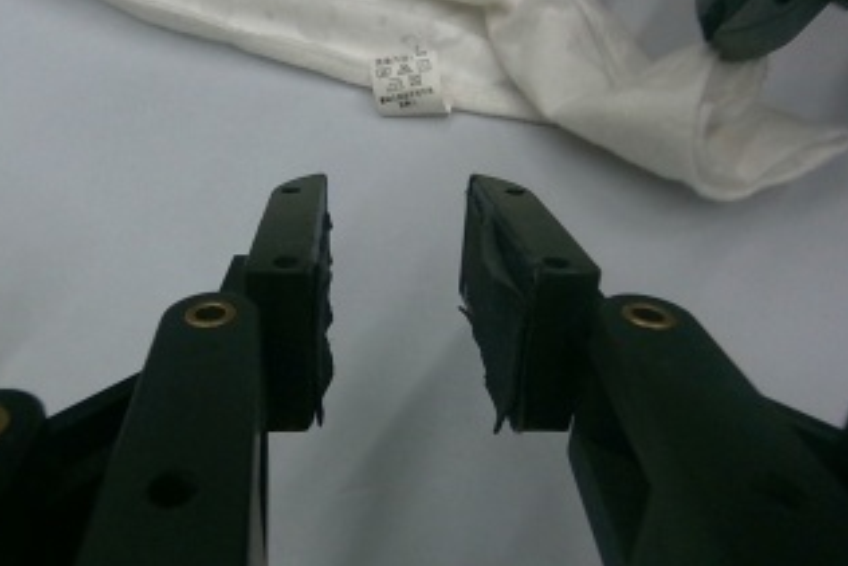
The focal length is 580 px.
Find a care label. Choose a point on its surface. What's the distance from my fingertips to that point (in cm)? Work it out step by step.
Where the fingertips would meet: pixel (382, 221), depth ≈ 10.8 cm
Care label: pixel (406, 81), depth ≈ 17.7 cm
Ahead = object depth − fingertip depth = 17.7 − 10.8 = 6.9 cm
Right of the fingertips ≈ 1.0 cm
Down from the fingertips ≈ -4.6 cm
Distance = √(ahead² + right² + down²) = √(6.9² + 1.0² + (-4.6)²) = 8.4 cm
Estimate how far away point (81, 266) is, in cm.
16.3
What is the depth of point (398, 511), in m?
0.120
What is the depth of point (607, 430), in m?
0.070
